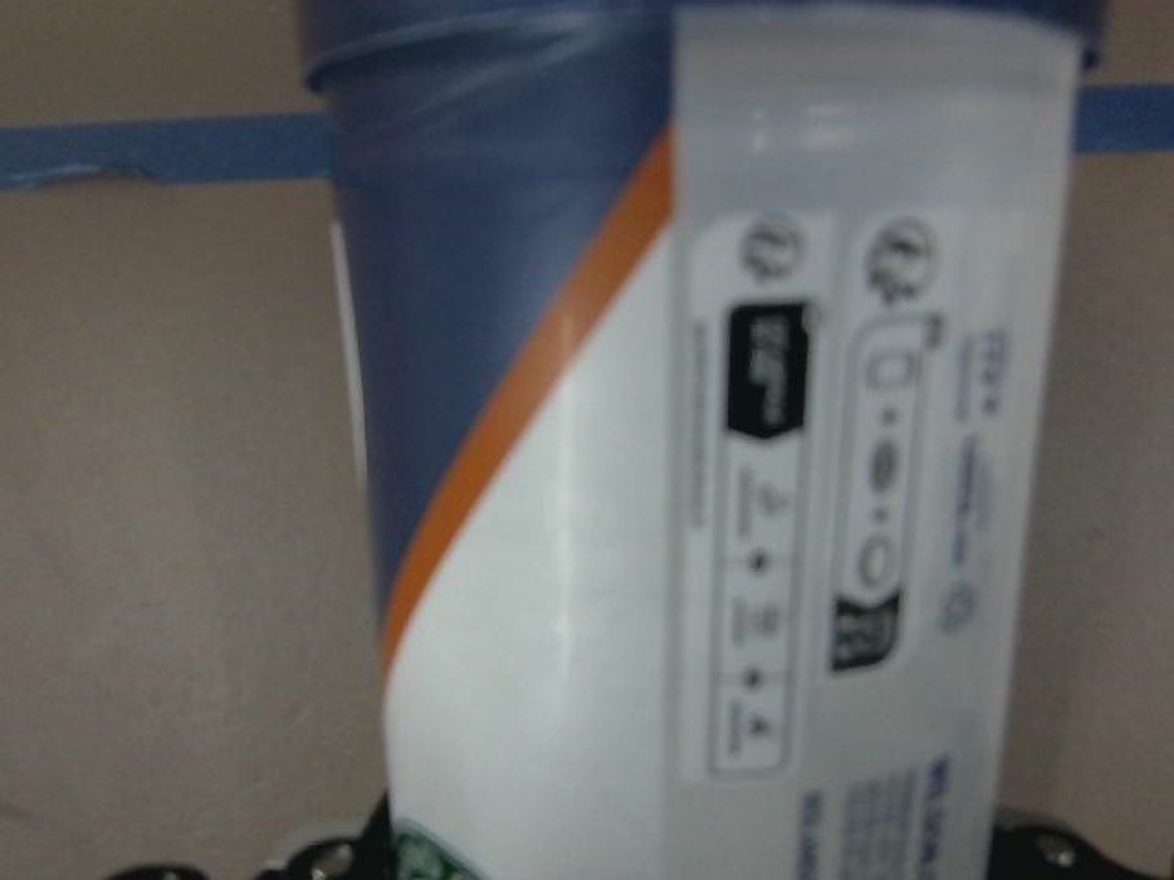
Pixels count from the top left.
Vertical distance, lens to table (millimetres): 135
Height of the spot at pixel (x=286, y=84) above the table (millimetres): 0
